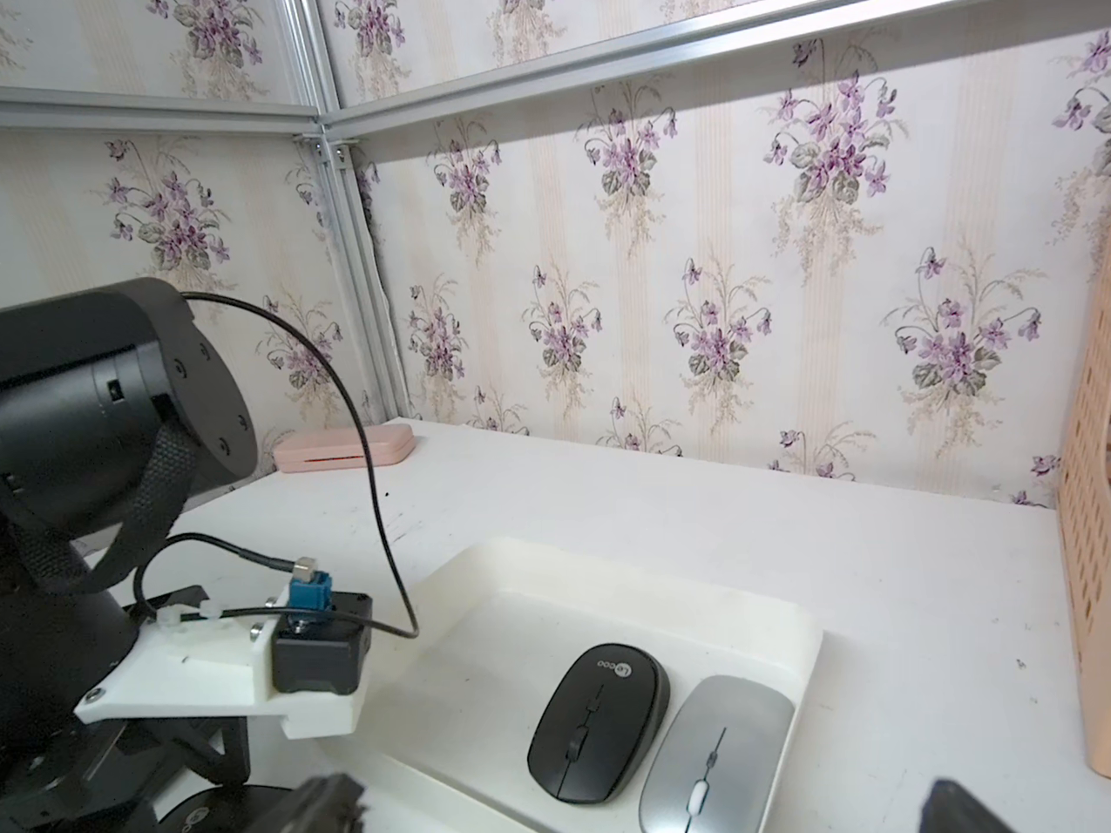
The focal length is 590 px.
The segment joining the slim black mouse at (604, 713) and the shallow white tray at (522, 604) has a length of 15.4 cm.
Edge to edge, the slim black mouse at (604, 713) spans 5.8 cm.
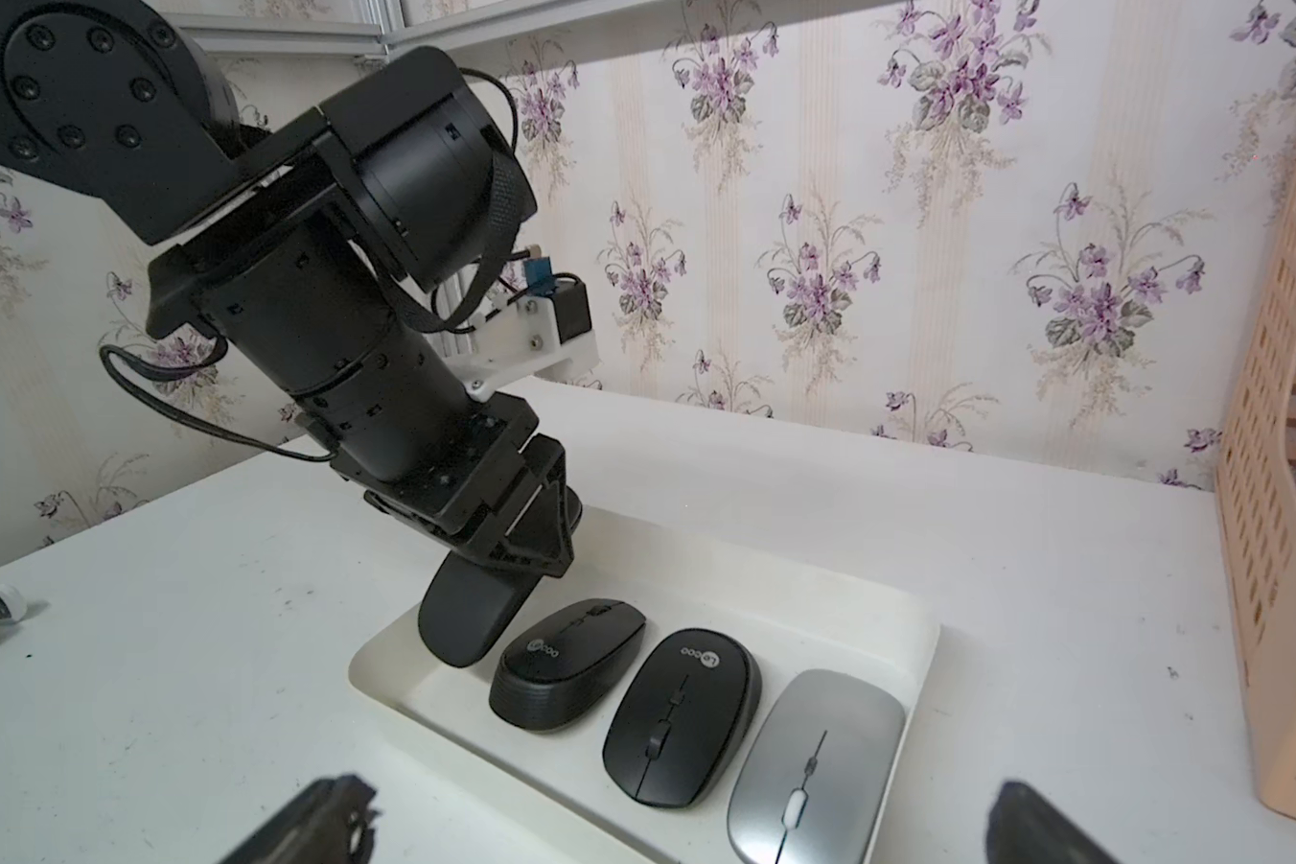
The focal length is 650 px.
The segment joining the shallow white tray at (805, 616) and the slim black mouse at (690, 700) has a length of 10.0 cm.
